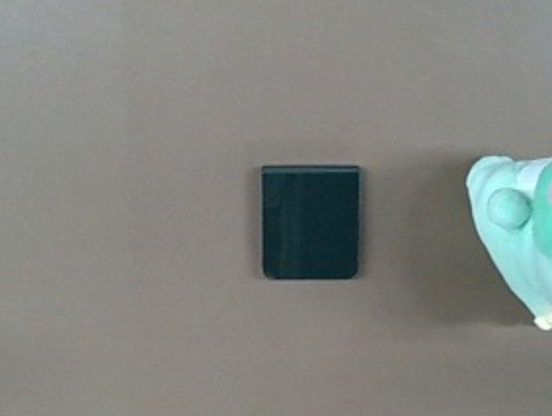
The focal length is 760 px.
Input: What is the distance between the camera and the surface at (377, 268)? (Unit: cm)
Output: ~57.3 cm
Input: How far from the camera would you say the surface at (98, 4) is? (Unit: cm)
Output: ~54.3 cm
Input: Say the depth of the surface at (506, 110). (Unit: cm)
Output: ~55.3 cm
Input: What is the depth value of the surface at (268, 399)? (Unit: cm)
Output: ~59.1 cm
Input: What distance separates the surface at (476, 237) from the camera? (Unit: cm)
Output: ~56.9 cm
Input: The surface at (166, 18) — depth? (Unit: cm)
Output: ~54.4 cm
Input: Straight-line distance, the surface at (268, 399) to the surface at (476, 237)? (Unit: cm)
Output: ~20.4 cm
